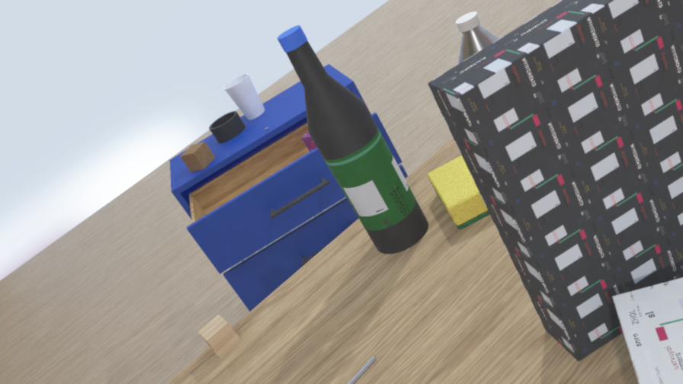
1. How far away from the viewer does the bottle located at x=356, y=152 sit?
77.6 centimetres.
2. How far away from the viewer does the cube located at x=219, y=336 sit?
83.1 centimetres.
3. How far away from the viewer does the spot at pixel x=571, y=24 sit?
46.2 centimetres.
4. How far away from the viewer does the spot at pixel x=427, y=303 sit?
73.0 centimetres.
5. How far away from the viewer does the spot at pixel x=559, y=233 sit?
51.6 centimetres.
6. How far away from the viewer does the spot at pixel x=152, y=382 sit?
260.3 centimetres.
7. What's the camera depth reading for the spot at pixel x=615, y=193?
51.8 centimetres.
